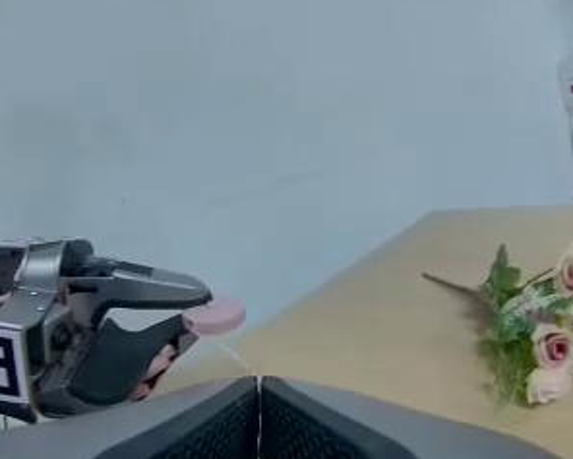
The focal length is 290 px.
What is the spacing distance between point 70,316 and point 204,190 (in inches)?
20.87

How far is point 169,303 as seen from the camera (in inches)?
8.29

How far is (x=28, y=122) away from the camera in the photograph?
49.3 cm

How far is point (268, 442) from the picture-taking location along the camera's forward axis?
0.092 meters

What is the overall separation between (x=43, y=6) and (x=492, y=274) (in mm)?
1043

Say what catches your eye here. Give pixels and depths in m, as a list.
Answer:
- tape measure (215, 314): 0.213 m

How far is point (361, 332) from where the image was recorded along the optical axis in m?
0.404

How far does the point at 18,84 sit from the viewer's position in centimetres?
47.4

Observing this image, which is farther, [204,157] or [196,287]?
[204,157]

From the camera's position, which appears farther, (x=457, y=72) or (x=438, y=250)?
(x=457, y=72)

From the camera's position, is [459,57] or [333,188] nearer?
[333,188]

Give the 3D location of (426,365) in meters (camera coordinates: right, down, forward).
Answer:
(0.160, 0.151, 0.299)

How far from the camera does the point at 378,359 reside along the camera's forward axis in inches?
13.22

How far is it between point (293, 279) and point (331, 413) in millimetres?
688

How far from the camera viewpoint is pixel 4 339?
4.43 inches

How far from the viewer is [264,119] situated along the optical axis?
2.343ft

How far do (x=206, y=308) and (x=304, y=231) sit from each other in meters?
0.563

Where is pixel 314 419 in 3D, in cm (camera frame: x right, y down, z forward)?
(0.9, 5.4, 7.4)
